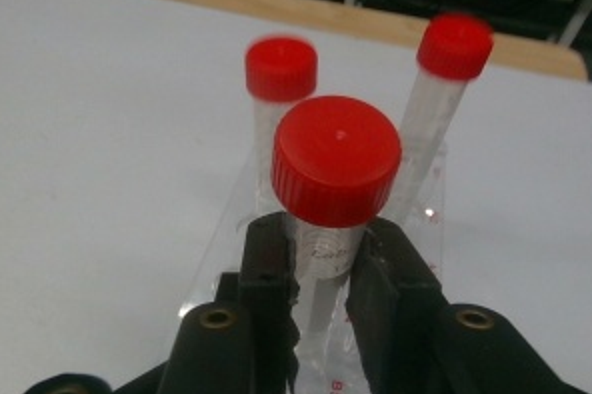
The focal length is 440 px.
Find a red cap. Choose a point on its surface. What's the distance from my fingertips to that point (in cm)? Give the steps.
Where the fingertips would meet: pixel (311, 261), depth ≈ 11.2 cm
Red cap: pixel (339, 149), depth ≈ 6.7 cm
Ahead = object depth − fingertip depth = 6.7 − 11.2 = -4.5 cm
Right of the fingertips ≈ 0.1 cm
Down from the fingertips ≈ -2.1 cm
Straight-line distance = √(ahead² + right² + down²) = √((-4.5)² + 0.1² + (-2.1)²) = 5.0 cm
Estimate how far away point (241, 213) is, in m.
0.16
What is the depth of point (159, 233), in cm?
24.1
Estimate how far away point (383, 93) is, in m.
0.33
